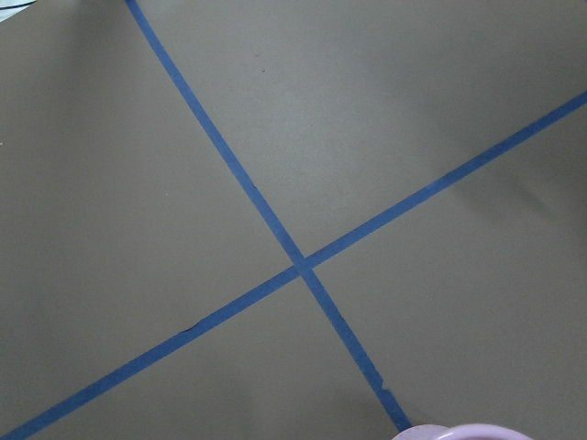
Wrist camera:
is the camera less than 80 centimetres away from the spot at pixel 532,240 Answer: yes
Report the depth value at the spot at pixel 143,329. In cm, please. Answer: about 32.2 centimetres
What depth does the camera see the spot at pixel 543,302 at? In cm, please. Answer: about 31.5 centimetres
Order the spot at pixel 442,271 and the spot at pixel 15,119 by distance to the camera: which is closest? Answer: the spot at pixel 442,271
